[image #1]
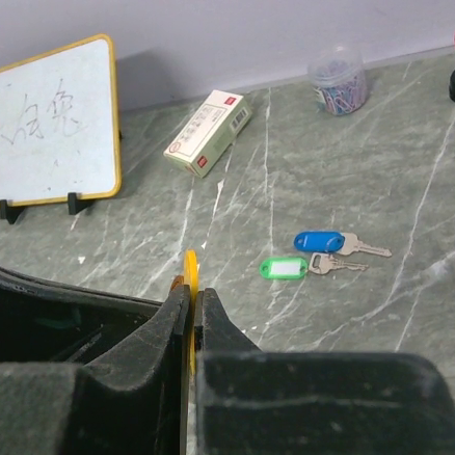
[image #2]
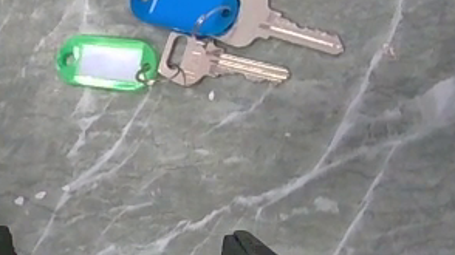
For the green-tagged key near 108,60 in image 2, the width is 23 millimeters.
